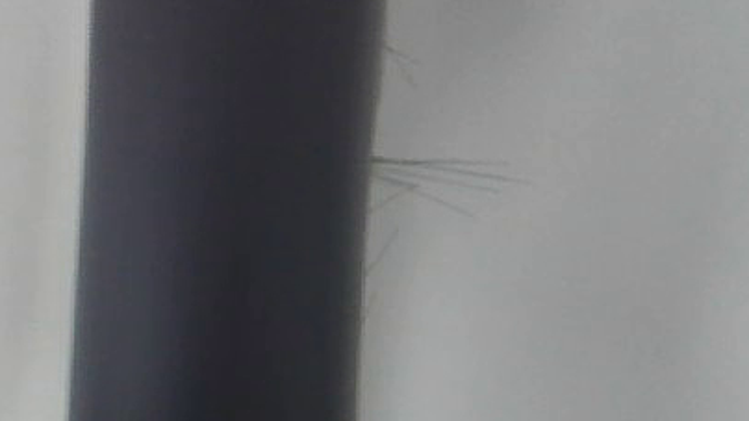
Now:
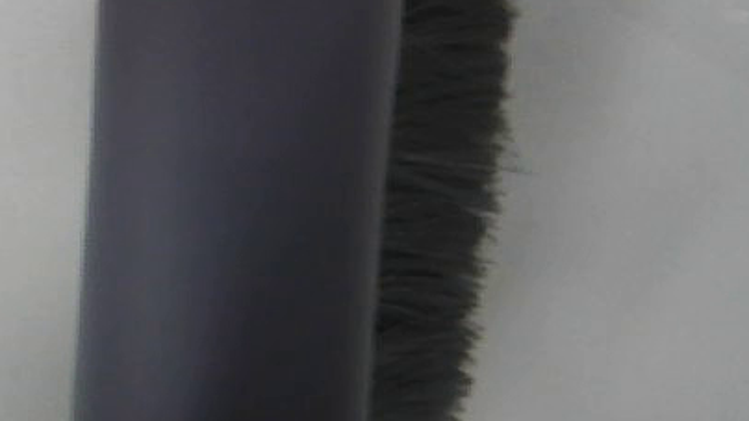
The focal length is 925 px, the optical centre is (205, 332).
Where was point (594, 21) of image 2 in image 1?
out of view
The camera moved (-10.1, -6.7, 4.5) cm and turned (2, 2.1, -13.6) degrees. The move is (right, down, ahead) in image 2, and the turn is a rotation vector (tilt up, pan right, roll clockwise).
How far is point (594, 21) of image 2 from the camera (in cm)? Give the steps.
Same point in image 1: out of view, so can't triangulate
Depth by eye ≈ 16.5 cm
